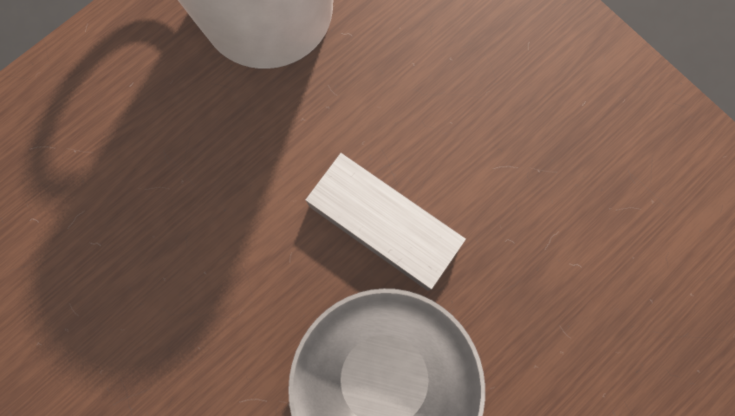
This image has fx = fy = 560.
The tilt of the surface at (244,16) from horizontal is 85°.
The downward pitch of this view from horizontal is 78°.
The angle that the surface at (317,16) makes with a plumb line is 5°.
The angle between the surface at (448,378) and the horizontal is 45°.
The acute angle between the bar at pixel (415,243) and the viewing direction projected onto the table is 54°.
